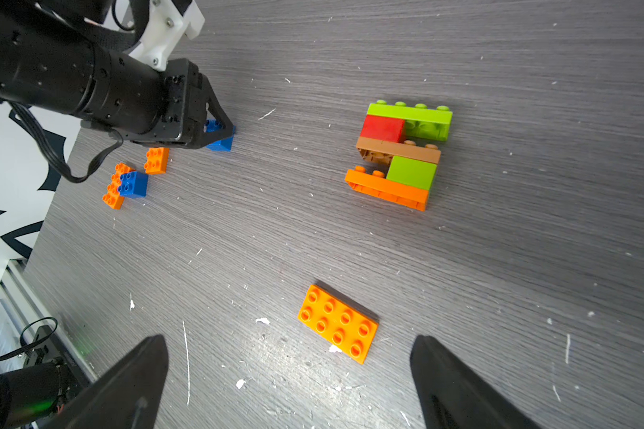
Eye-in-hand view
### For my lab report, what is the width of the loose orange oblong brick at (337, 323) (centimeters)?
The true width of the loose orange oblong brick at (337, 323) is 3.4 cm.

